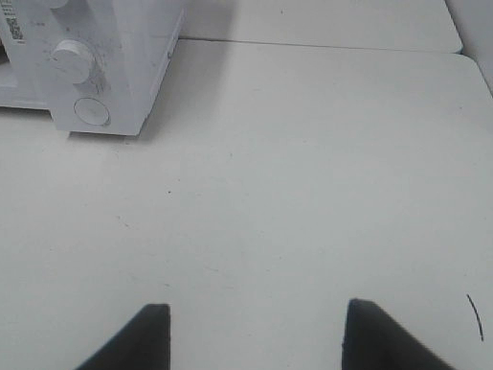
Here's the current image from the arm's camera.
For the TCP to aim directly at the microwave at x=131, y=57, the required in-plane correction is 4.5 inches left and 1.8 inches up.
